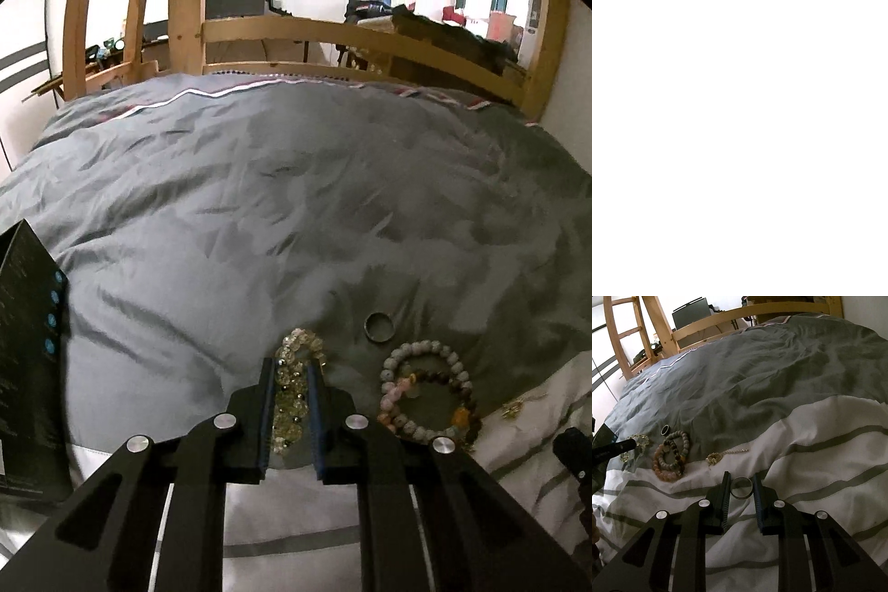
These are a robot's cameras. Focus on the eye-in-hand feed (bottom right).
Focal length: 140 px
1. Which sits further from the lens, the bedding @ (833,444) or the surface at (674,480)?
The surface at (674,480)
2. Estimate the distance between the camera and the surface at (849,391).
15cm
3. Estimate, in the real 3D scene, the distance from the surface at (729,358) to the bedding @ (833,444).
32cm
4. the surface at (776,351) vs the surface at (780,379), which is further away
The surface at (776,351)
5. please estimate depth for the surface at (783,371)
20cm
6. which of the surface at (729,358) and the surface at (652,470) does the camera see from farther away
The surface at (729,358)
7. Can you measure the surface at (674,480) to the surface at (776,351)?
35cm
